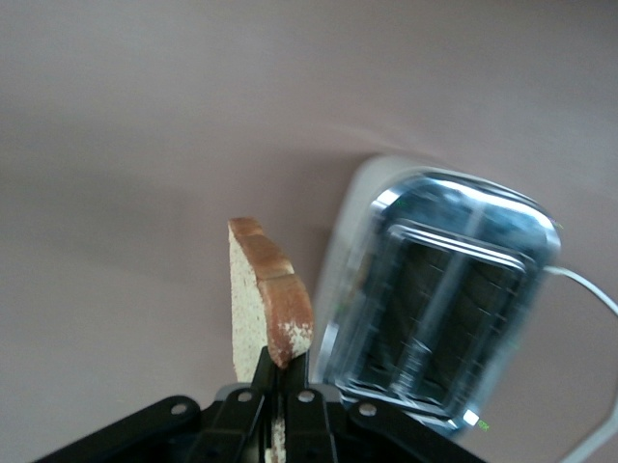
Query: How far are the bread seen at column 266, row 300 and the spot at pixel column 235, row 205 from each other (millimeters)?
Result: I'd say 322 millimeters.
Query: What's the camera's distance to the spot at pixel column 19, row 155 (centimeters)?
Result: The spot at pixel column 19, row 155 sits about 45.4 centimeters away.
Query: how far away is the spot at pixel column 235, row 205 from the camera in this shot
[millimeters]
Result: Close to 466 millimeters.
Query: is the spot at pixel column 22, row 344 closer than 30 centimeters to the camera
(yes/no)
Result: no
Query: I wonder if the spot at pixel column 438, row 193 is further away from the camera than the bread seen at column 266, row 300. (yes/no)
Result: yes
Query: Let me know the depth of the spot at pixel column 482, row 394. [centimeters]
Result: It's roughly 32.9 centimeters from the lens.
